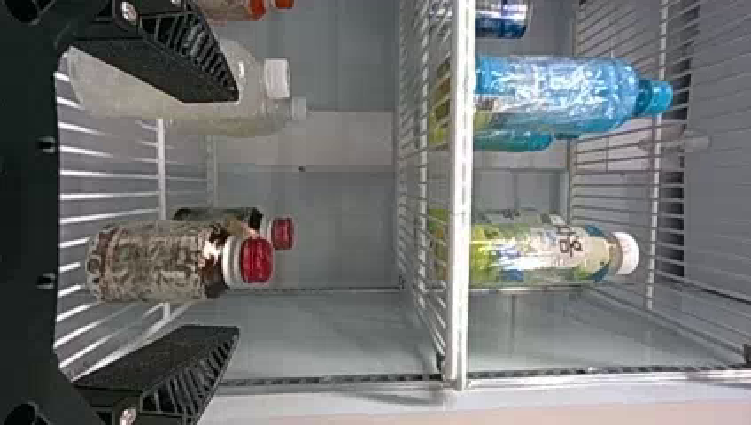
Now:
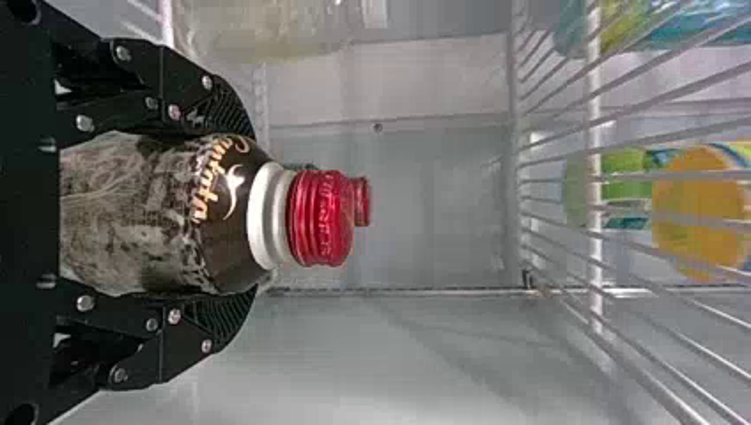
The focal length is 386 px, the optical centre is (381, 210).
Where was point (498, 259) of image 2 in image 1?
[386, 266]
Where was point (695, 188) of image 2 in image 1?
[438, 244]
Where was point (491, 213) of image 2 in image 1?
[380, 235]
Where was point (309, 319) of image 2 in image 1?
[246, 308]
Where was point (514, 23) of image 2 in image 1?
[398, 108]
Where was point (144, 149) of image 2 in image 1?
[174, 220]
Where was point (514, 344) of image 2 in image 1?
[376, 321]
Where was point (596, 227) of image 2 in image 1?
[419, 254]
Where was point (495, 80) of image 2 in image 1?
[385, 143]
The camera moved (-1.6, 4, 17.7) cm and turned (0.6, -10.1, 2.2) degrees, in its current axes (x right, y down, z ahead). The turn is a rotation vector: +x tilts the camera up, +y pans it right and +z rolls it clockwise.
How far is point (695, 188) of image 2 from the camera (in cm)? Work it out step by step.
In image 1: (438, 244)
Lens distortion: small
Without the rotation = (438, 244) rotated by (-0.6, 10.1, -2.2) degrees = (512, 246)
Parallax in x = 512 - 695 = -183 px
Pixels from centre = 512 - 381 = 131 px
Depth = (focal length * move right - pixels from centre * move ahead) / parallax = (386 * (-1.6) - 131 * 17.7) / (-183) = (-617.6 - 2318.7) / (-183) = -2936.3 / (-183) = 16.0 cm
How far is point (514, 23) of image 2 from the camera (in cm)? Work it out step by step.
In image 1: (398, 108)
Lens distortion: small
Without the rotation = (398, 108) rotated by (-0.6, 10.1, -2.2) degrees = (463, 108)
Parallax in y = 108 - 23 = 85 px
Pixels from centre = 108 - 210 = -102 px
Depth = (focal length * move down - pixels from centre * move ahead) / parallax = (386 * 4 - (-102) * 17.7) / 85 = (1544 - (-1805.4)) / 85 = 3349.4 / 85 = 39.4 cm
